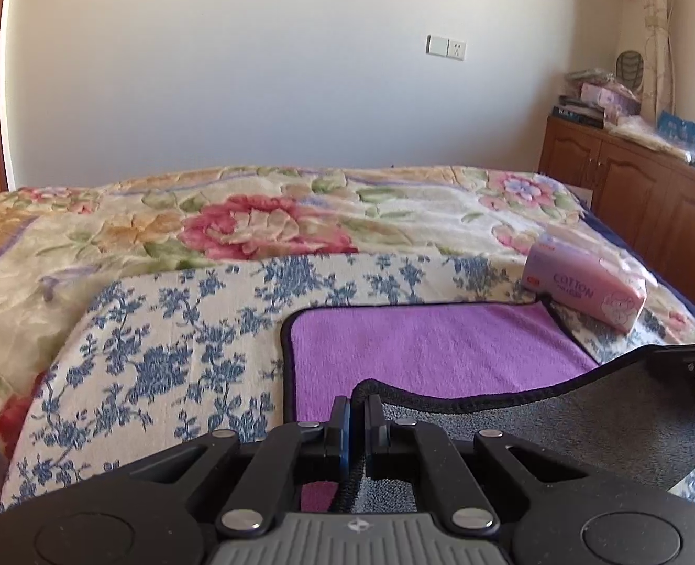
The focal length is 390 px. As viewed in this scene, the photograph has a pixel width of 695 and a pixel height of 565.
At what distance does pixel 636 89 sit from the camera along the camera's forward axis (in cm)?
132.4

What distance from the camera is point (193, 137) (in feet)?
4.608

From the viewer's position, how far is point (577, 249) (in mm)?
401

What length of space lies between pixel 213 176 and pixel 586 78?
1675 millimetres

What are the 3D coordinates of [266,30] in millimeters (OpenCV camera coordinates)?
(-314, -973, 1250)

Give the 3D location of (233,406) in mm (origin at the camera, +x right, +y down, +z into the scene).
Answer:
(-80, 85, 254)

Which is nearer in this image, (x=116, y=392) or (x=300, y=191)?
(x=116, y=392)

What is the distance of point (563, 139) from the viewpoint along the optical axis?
1.522 m

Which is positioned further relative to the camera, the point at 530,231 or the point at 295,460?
the point at 530,231

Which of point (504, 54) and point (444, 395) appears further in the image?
point (504, 54)

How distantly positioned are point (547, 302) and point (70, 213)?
0.784 meters

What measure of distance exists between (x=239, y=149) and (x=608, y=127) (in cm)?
151.5

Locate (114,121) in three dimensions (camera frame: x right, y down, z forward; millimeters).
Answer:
(-947, -674, 1284)

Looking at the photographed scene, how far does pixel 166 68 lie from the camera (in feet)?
4.055

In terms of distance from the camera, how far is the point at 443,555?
0.047 meters

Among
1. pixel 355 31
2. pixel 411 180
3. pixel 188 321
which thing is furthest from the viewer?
pixel 355 31

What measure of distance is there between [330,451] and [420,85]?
5.422ft

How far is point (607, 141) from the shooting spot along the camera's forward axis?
1253 mm

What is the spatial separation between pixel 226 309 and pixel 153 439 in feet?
0.538

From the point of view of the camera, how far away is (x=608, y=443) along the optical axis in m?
0.173

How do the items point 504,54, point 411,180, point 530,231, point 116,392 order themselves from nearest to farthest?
point 116,392 < point 530,231 < point 411,180 < point 504,54

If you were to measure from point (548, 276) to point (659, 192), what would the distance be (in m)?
1.098

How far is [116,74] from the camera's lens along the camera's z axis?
1.186m
